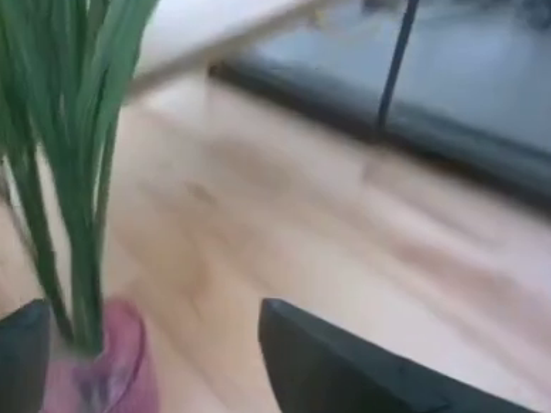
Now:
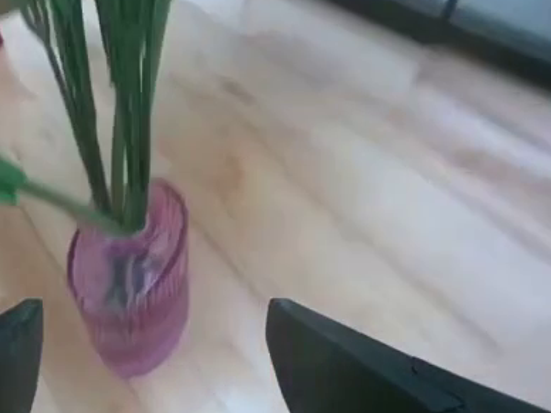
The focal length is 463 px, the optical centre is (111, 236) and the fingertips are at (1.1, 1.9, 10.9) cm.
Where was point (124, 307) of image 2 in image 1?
out of view
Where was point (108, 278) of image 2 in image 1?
[76, 400]
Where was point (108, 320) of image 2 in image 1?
out of view
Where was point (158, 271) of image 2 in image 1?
[122, 387]
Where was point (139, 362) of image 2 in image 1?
out of view
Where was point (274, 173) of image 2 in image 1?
[239, 275]
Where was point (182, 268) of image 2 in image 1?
[145, 383]
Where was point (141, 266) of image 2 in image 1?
[106, 385]
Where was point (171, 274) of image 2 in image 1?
[134, 388]
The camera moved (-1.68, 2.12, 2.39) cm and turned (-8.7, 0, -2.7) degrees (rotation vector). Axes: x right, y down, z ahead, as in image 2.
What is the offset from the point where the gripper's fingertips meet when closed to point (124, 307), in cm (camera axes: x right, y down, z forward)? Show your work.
Match in image 1: out of view, so can't triangulate
Depth ≈ 17.3 cm
Right of the camera = (x − centre x) × depth ÷ focal length = (124 − 111) × 17.3 ÷ 463 = 0.5 cm
Down from the camera = (y − centre y) × depth ÷ focal length = (307 − 236) × 17.3 ÷ 463 = 2.7 cm
Offset = (right, down, depth) − fingertips = (0.5, 2.7, 17.3) − (1.1, 1.9, 10.9) = (-0.6, 0.8, 6.4) cm
Would closing now pinch that exact spot? no
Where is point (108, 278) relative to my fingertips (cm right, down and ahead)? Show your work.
Match in image 1: (76, 400)
Lens distortion: small
Without the rotation = (76, 400) rotated by (8.7, 0, 2.7) degrees = (72, 323)
Disparity in y = 323 − 278 = 45 px
Pixels from centre = 323 − 236 = 87 px
Depth = (focal length × move down − pixels from centre × move ahead) ÷ disparity = (463 × 2.12 − 87 × 2.39) ÷ 45 = (981.56 − 207.93) ÷ 45 = 773.63 ÷ 45 = 17.2 cm
Right of the camera = (x − centre x) × depth ÷ focal length = (108 − 111) × 17.2 ÷ 463 = -0.1 cm
Down from the camera = (y − centre y) × depth ÷ focal length = (278 − 236) × 17.2 ÷ 463 = 1.6 cm
Offset = (right, down, depth) − fingertips = (-0.1, 1.6, 17.2) − (1.1, 1.9, 10.9) = (-1.2, -0.3, 6.3) cm
Would closing now pinch that exact spot? no
